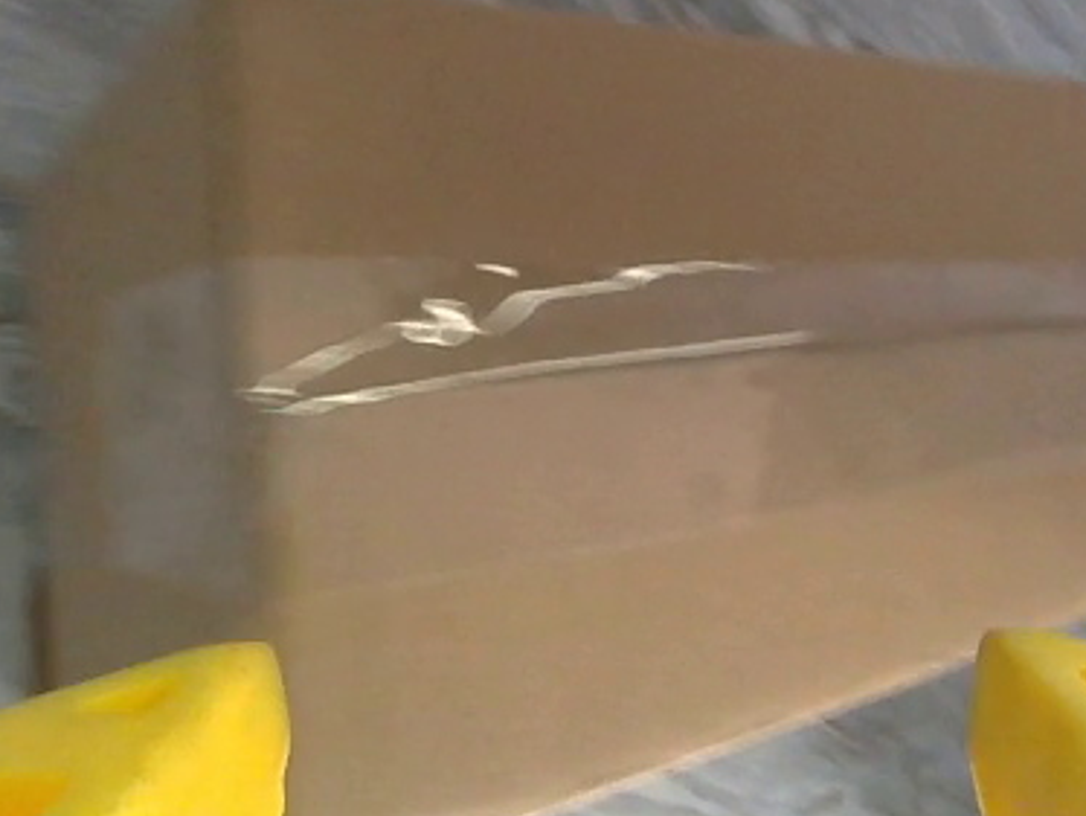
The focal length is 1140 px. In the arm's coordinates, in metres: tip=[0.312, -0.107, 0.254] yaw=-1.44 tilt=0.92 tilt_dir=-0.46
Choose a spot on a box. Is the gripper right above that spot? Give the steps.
Box: at (622, 396)
Where the gripper would land: (92, 629)
Error right in the picture ≈ 0.056 m
Error up in the picture ≈ 0.040 m
Picture right, in the arm's axes = (cos(yaw), sin(yaw)) = (cos(-1.44), sin(-1.44)) = (0.130, -0.991)
Picture up, in the arm's axes = (-sin(yaw), cos(yaw)) = (0.991, 0.130)
Move = error right × picture right + error up × picture up = 0.056 × (0.130, -0.991) + 0.040 × (0.991, 0.130) = (0.047, -0.050) m
New position = tip + move = (0.312, -0.107) + (0.047, -0.050) = (0.359, -0.157) m
Length of the move = √(0.047² + (-0.050)²) = 0.069 m
Lined up (within 0.02 m)? 0.069 ≥ 0.02, so no
